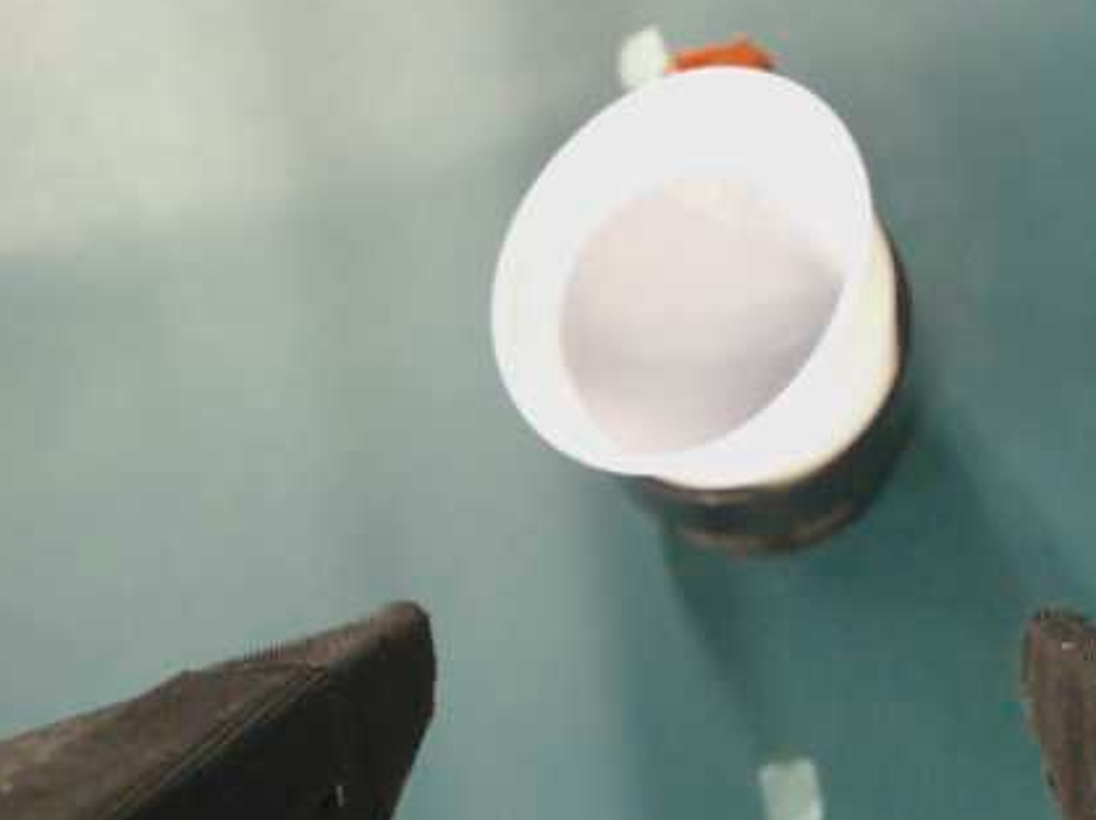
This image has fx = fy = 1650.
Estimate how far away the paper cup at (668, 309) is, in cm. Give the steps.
Actual size ≈ 7.8 cm
Edge pixels: (494, 309), (903, 309)
Size in pixels = 903 - 494 = 409 px
Distance from the camera = focal length · actual size / size in pixels = 1650 · 7.8 / 409 = 31.5 cm
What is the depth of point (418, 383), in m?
0.398
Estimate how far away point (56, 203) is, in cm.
41.9
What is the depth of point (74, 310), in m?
0.412
